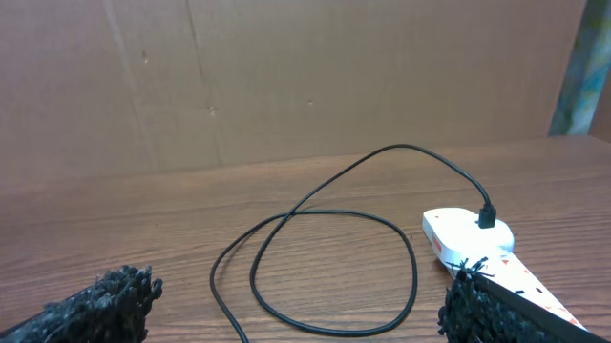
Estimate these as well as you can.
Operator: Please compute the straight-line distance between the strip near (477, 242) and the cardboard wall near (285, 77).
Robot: 41.8 centimeters
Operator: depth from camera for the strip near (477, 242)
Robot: 29.0 centimeters
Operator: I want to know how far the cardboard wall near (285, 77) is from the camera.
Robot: 57.1 centimeters
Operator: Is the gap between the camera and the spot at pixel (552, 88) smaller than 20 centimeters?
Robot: No
